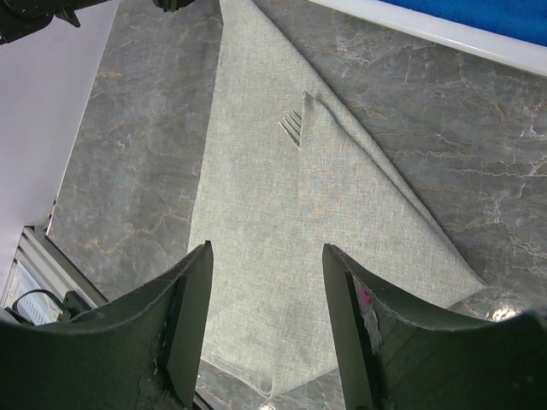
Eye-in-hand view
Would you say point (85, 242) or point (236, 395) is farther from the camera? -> Point (85, 242)
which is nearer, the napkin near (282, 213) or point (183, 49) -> The napkin near (282, 213)
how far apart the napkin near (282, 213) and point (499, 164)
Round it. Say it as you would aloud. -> Twenty centimetres
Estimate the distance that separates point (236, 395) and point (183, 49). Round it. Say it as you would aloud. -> Forty-six centimetres
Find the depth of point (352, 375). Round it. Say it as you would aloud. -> Ten centimetres
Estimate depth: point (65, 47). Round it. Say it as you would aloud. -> Fifty-eight centimetres
